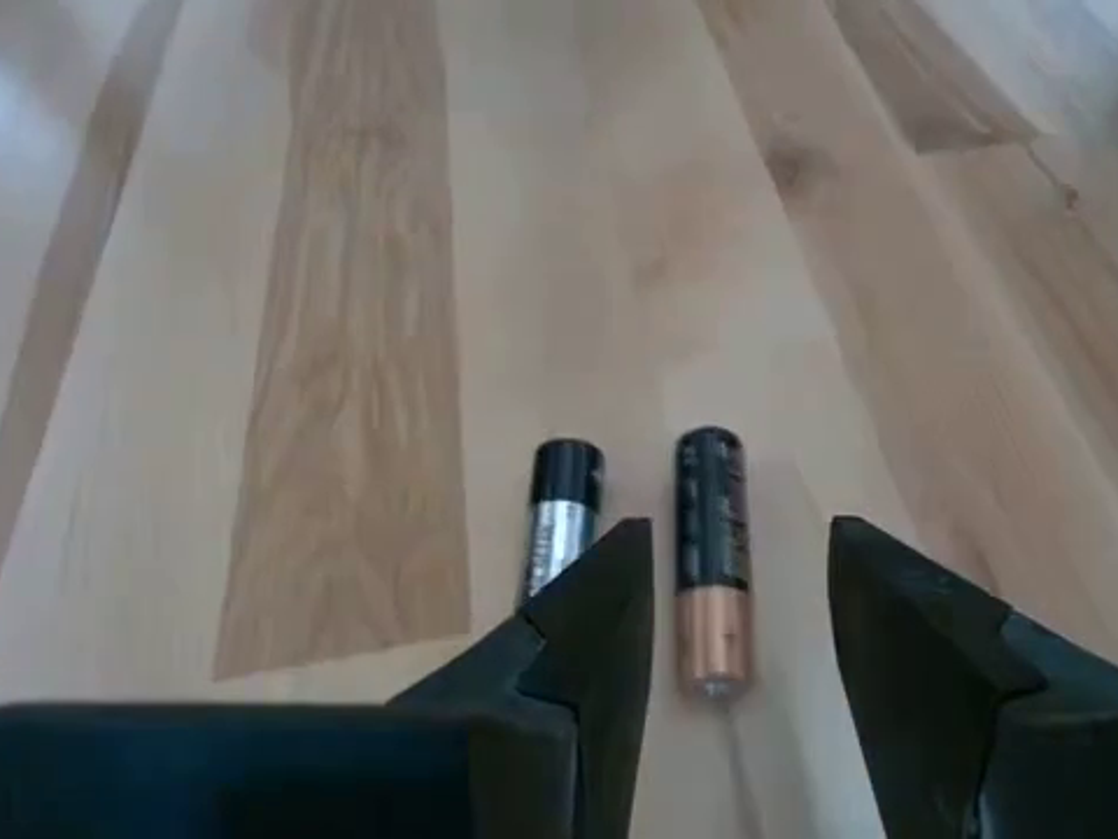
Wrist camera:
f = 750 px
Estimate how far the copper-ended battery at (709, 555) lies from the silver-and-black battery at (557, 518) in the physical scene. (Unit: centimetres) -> 2.8 cm
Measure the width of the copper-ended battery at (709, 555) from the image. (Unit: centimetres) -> 1.3 cm
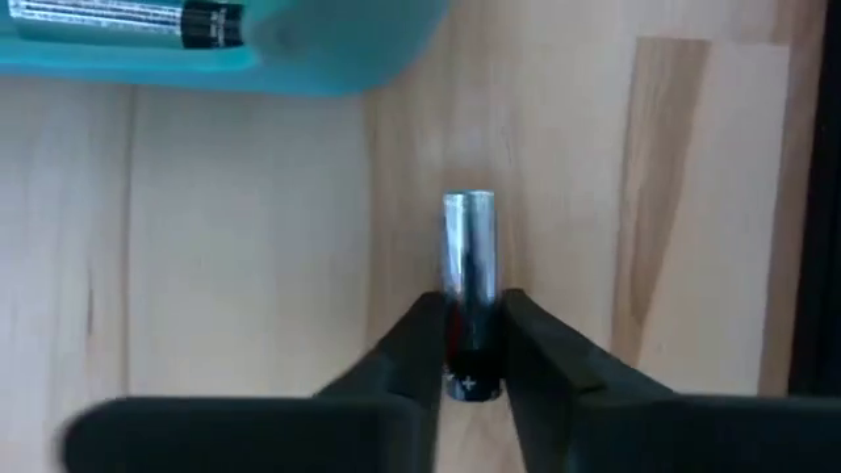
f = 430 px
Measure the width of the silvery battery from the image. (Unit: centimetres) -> 1.2 cm
